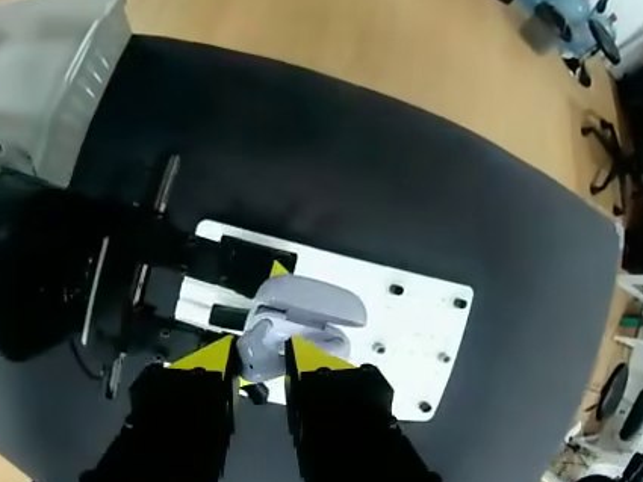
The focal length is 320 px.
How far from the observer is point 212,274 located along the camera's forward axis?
0.468 ft

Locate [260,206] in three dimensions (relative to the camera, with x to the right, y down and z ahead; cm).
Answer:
(-5.7, -3.3, 30.0)

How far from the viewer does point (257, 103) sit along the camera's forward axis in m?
0.304

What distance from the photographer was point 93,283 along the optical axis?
0.118 metres

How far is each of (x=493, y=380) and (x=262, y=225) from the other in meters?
0.342

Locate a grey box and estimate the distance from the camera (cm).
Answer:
(50,55), 26.3 cm

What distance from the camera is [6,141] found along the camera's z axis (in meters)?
0.253

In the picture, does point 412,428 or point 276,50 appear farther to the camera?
point 276,50

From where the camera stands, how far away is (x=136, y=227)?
12.8cm

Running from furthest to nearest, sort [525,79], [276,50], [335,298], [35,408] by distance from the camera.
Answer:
[525,79]
[276,50]
[35,408]
[335,298]

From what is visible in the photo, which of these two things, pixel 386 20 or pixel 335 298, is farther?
pixel 386 20

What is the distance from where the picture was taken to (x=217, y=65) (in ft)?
0.977

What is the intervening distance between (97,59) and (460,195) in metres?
0.425

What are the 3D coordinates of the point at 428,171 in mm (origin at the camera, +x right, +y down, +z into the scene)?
(119, -74, 332)

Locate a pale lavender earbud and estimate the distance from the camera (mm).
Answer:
(257, 346), 110 mm

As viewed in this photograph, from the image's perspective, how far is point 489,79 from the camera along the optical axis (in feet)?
4.058

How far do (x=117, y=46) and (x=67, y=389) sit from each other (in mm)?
407

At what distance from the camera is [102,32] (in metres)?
0.217

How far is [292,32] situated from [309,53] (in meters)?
0.126
